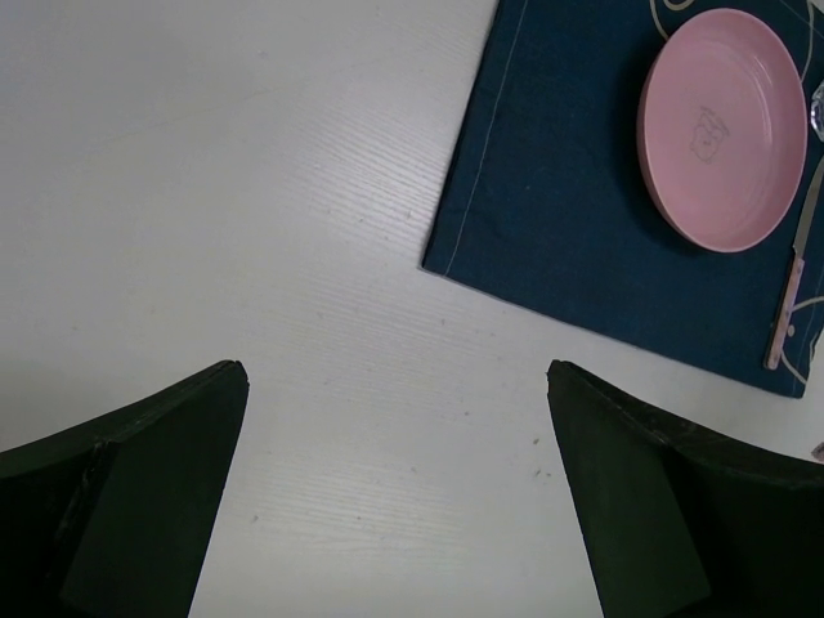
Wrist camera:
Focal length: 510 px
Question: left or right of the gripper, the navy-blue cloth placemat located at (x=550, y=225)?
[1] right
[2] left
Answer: 1

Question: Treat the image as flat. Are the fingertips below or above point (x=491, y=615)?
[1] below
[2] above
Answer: 2

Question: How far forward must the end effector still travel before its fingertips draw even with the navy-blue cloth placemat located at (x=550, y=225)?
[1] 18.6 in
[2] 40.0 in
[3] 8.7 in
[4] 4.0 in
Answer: 3

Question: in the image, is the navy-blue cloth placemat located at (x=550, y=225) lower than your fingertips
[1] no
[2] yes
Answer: 1

